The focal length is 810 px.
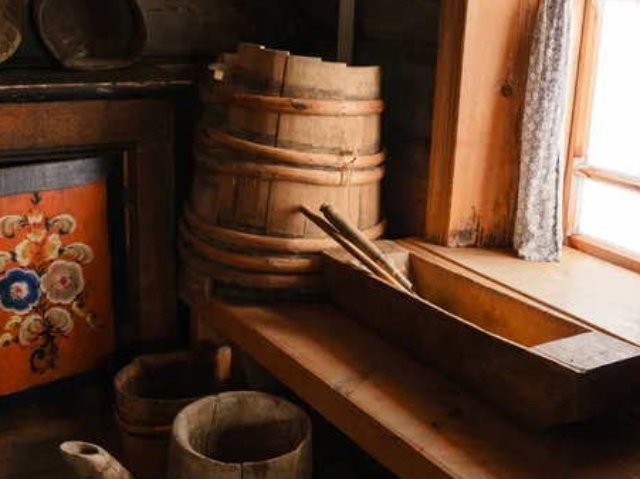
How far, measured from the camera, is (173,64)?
2.66 meters

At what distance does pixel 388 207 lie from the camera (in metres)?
2.49

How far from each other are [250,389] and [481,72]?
1098 mm

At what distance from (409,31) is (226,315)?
949 mm

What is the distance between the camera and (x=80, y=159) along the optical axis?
2.29 meters

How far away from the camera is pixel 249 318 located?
2096mm

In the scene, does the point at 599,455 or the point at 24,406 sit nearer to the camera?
the point at 599,455

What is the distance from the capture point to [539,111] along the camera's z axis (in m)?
2.06

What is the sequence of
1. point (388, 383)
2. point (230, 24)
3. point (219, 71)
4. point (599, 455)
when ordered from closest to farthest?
point (599, 455) → point (388, 383) → point (219, 71) → point (230, 24)

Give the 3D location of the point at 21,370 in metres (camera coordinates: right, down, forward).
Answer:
(-0.85, 0.37, 2.35)

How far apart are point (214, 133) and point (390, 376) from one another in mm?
799

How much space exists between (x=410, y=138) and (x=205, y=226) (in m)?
0.65

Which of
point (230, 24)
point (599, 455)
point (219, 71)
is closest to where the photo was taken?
point (599, 455)

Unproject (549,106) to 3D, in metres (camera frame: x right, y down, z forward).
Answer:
(0.59, -0.34, 2.04)

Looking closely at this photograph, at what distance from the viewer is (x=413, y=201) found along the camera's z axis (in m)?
2.38

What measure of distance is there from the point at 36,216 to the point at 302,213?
29.7 inches

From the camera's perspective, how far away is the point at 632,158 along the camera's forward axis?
2026 mm

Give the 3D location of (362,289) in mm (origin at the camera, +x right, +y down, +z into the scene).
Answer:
(104, 122, 1969)

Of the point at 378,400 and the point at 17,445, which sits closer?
the point at 378,400

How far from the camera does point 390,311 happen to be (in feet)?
6.15

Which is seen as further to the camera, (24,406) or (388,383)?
(24,406)

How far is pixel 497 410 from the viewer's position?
5.38 feet

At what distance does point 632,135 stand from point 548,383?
33.9 inches
